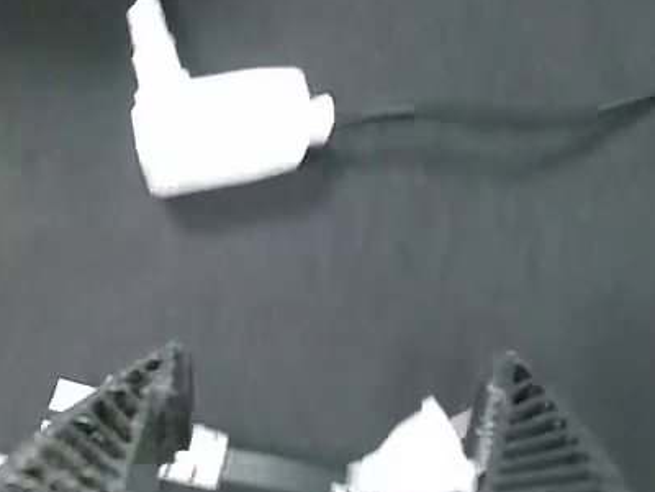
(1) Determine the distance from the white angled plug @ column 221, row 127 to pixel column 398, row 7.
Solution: 3.3 inches.
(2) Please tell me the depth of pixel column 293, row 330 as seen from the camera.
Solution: 8.8 inches.
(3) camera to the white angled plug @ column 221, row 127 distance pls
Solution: 8.4 inches.
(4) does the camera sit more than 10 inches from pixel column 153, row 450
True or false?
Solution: False.
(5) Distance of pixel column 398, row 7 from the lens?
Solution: 10.2 inches.
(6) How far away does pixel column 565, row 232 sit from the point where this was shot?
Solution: 9.5 inches.
